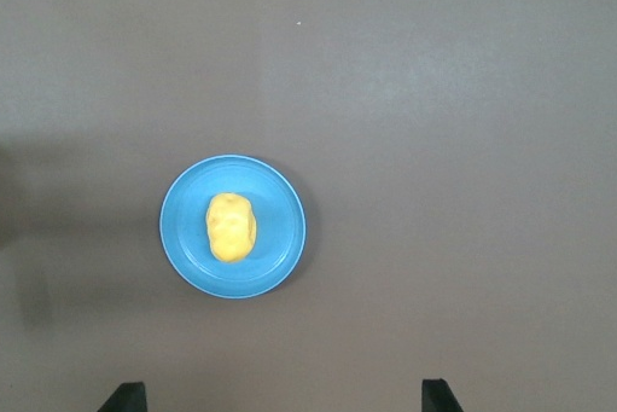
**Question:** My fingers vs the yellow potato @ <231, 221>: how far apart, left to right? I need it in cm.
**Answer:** It comes to 9.3 cm left.

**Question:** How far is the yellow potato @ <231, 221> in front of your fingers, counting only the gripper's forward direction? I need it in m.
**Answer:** 0.438 m from the fingertips.

